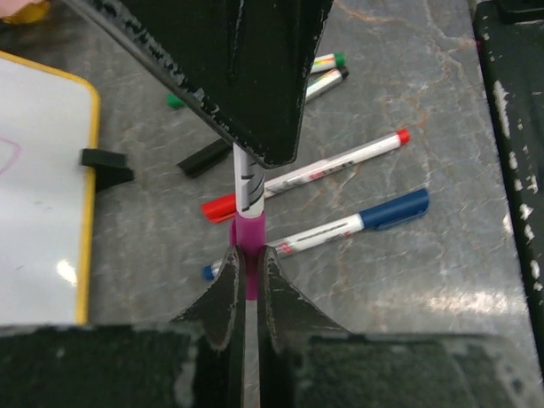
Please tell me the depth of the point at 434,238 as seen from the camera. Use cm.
About 22.2 cm from the camera.
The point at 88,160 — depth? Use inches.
The depth is 10.3 in.
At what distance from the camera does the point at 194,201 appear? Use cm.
The camera is 26.8 cm from the point at 194,201.
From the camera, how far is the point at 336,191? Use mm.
Roughly 249 mm from the viewpoint.
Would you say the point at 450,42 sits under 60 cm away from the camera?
Yes.
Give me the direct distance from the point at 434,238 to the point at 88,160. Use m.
The distance is about 0.230 m.
